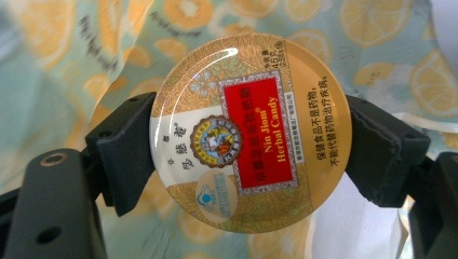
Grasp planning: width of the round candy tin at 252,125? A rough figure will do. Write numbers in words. Six centimetres
